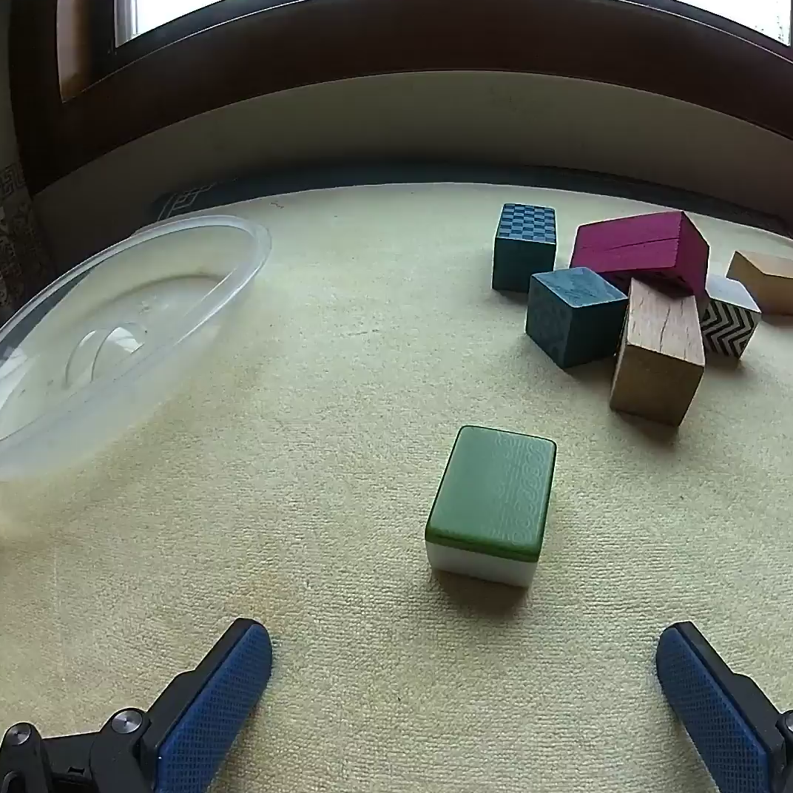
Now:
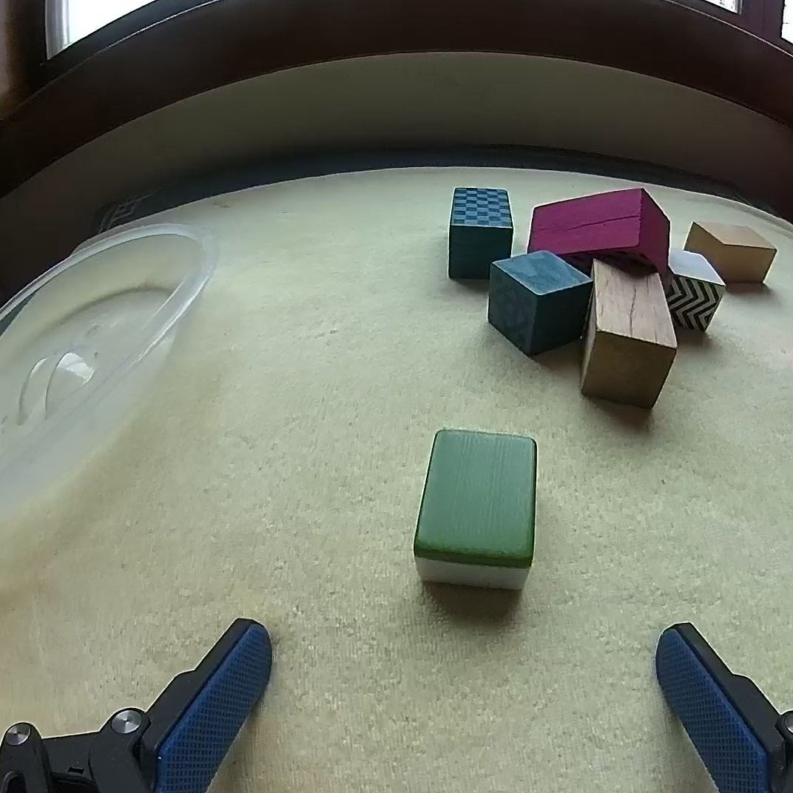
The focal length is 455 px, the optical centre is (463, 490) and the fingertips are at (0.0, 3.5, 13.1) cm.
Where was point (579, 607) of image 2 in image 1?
[584, 611]
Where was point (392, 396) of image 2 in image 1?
[424, 395]
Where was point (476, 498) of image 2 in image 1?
[491, 491]
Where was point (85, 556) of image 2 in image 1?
[111, 516]
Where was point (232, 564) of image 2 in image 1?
[251, 535]
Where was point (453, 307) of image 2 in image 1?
[493, 317]
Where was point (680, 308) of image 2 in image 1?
[715, 332]
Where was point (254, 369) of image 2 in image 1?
[293, 361]
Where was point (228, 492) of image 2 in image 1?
[257, 469]
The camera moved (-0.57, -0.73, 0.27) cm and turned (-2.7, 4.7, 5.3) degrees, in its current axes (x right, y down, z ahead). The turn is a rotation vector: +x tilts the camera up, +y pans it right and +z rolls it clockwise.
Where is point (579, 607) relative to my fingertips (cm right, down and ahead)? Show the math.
Same point in image 1: (584, 611)
Lens distortion: small
Corrected for the turn = (584, 611) rotated by (2.7, -4.7, -5.3) degrees = (553, 577)
Shift in y = 577 − 607 = -30 px
Pixels from centre = 577 − 490 = 87 px
Depth = (focal length × move down − pixels from centre × move ahead) / shift = (455 × (-0.73) − 87 × 0.27) / (-30) = (-332.15 − 23.49) / (-30) = -355.64 / (-30) = 11.9 cm
Right of the camera ≈ 3.2 cm
Down from the camera ≈ 3.2 cm
Offset = (right, down, depth) − fingertips = (3.2, 3.2, 11.9) − (0.0, 3.5, 13.1) = (3.2, -0.3, -1.2) cm
Is that point where the fingertips would close? maybe
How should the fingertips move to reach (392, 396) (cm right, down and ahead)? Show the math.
Same point in image 1: (424, 395)
Lens distortion: small
Corrected for the turn = (424, 395) rotated by (2.7, -4.7, -5.3) degrees = (376, 377)
Shift in y = 377 − 396 = -19 px
Pixels from centre = 377 − 490 = -113 px
Depth = (focal length × move down − pixels from centre × move ahead) / shift = (455 × (-0.73) − (-113) × 0.27) / (-19) = (-332.15 − (-30.51)) / (-19) = -301.64 / (-19) = 15.9 cm
Right of the camera = (x − centre x) × depth / focal length = (392 − 463) × 15.9 / 455 = -2.5 cm
Down from the camera = (y − centre y) × depth / focal length = (396 − 490) × 15.9 / 455 = -3.3 cm
Offset = (right, down, depth) − fingertips = (-2.5, -3.3, 15.9) − (0.0, 3.5, 13.1) = (-2.5, -6.8, 2.8) cm
Is that point where the fingertips would close? no
